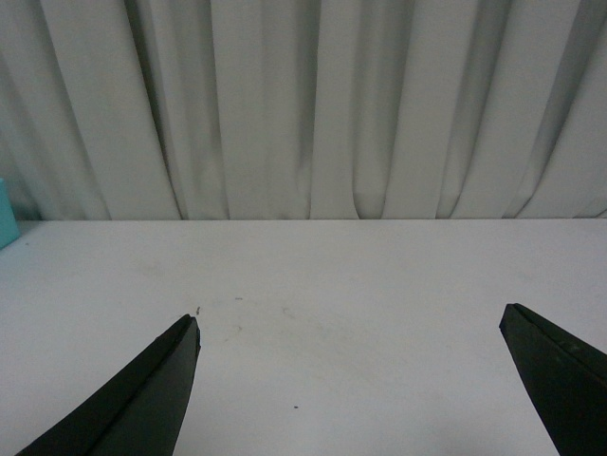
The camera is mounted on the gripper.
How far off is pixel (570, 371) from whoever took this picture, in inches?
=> Pixel (570, 371) appears at a camera distance of 2.9 in.
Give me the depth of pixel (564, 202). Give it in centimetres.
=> Pixel (564, 202) has a depth from the camera of 61.5 cm.
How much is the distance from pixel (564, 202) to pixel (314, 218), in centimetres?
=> Pixel (314, 218) lies at a distance from pixel (564, 202) of about 41.2 cm.
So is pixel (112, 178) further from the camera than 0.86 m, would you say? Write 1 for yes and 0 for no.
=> 0
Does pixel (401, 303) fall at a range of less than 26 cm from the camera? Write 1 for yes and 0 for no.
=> 0
